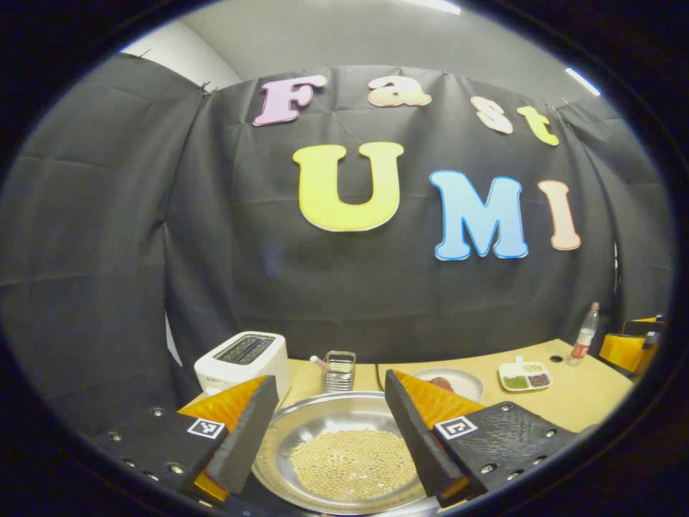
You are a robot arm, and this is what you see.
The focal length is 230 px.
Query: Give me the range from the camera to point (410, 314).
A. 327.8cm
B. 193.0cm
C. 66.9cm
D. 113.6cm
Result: C. 66.9cm
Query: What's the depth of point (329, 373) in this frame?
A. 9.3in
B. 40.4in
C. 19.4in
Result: C. 19.4in
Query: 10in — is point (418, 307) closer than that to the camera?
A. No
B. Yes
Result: A. No
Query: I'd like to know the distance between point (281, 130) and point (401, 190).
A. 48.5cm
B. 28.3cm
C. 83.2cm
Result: A. 48.5cm
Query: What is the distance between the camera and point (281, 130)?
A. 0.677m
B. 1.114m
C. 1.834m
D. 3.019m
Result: A. 0.677m
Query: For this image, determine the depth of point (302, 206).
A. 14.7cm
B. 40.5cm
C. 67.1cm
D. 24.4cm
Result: C. 67.1cm
